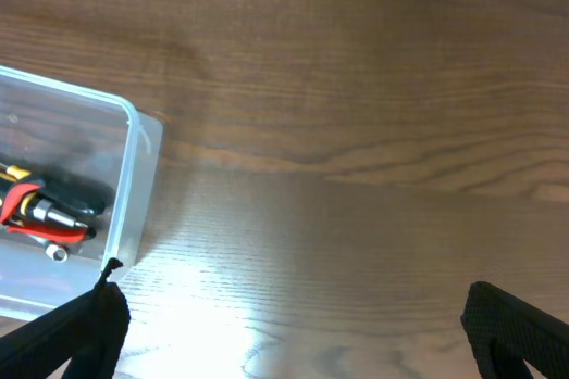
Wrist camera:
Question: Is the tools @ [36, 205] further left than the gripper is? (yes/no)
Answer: yes

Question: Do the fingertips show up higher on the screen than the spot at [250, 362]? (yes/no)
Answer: yes

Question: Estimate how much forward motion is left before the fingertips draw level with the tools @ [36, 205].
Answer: 21.5 cm

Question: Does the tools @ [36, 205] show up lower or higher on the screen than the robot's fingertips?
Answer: higher

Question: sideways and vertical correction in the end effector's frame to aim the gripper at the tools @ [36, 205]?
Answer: left 24.1 cm / down 8.5 cm

